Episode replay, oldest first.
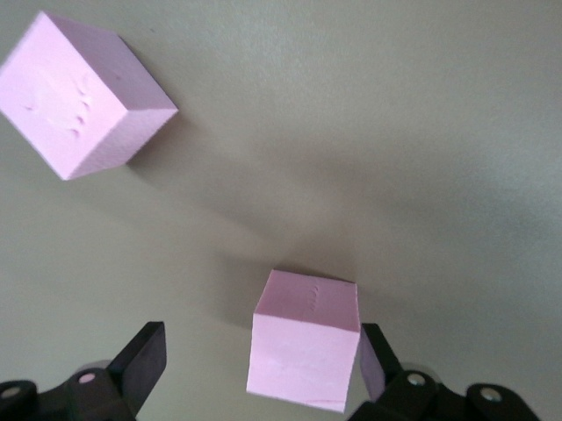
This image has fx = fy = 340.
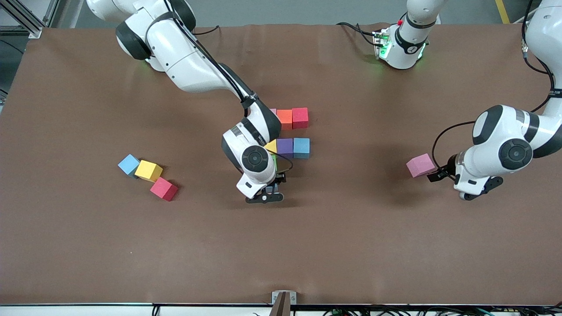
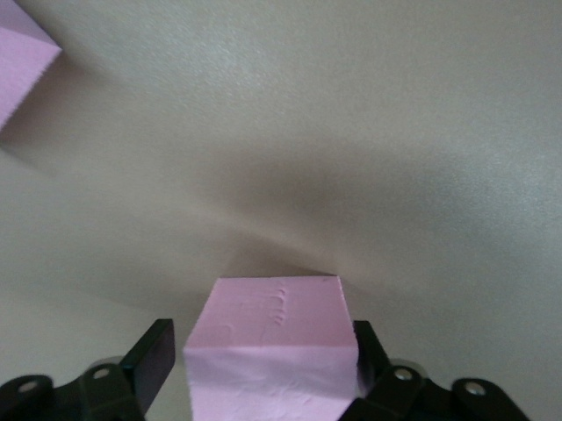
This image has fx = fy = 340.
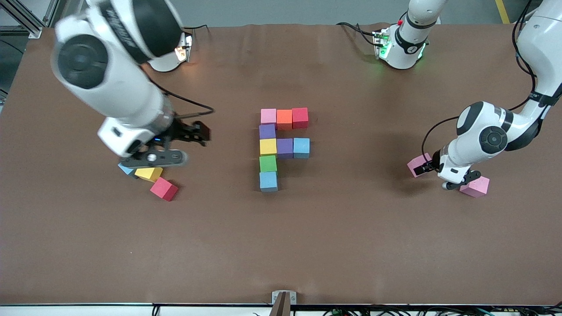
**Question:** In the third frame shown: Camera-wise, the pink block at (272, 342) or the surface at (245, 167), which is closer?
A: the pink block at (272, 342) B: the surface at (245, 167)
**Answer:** A

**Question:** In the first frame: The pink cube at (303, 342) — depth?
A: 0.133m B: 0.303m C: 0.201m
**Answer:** C

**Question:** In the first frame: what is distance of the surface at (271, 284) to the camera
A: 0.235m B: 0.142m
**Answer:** A

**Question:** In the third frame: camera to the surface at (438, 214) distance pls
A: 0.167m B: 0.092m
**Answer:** A

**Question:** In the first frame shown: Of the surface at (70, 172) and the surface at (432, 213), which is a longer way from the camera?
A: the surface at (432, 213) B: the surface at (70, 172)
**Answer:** A

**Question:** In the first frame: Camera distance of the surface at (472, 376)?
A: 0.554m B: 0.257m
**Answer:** B

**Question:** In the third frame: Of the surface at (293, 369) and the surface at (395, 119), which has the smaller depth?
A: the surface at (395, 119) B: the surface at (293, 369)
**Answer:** B

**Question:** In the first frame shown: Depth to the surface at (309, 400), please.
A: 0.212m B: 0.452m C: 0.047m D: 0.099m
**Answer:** A

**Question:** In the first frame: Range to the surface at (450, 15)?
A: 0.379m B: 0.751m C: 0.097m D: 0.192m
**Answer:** D

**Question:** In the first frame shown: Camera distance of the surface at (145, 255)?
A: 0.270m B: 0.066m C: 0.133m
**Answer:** A

